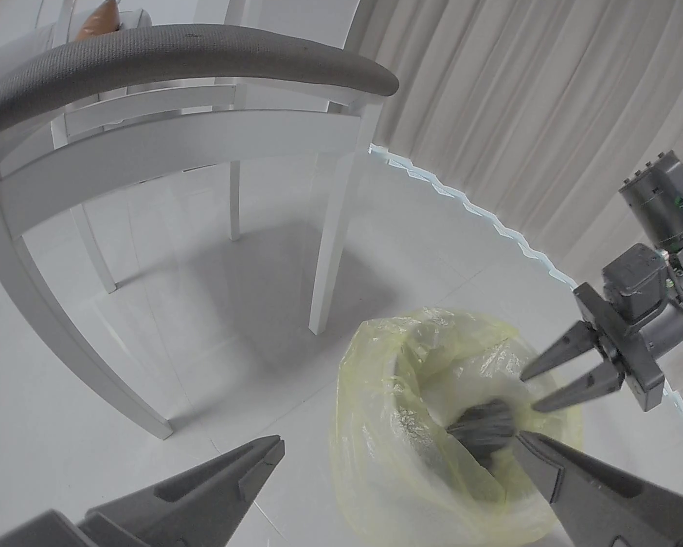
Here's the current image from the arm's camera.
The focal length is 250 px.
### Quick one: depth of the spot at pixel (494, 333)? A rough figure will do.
~0.28 m

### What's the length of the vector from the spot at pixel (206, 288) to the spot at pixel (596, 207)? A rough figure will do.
~1.54 m

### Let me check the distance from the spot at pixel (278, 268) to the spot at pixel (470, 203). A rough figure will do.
~1.19 m

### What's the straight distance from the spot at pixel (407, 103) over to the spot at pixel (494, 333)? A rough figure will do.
~1.64 m

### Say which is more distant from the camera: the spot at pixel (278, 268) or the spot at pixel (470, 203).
the spot at pixel (470, 203)

